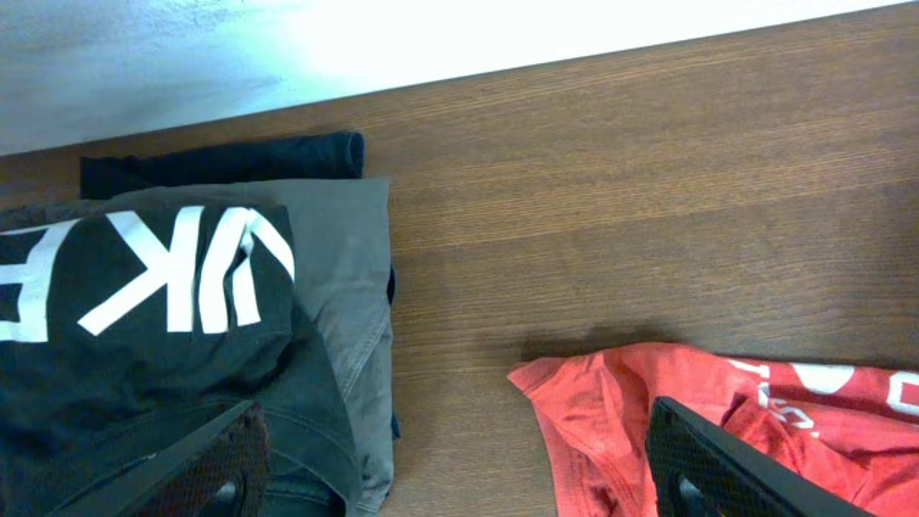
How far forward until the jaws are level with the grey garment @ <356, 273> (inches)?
8.2
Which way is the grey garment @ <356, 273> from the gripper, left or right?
left
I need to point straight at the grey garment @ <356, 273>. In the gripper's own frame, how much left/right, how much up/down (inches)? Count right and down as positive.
[-2.8, 3.0]
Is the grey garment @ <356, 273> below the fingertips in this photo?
no
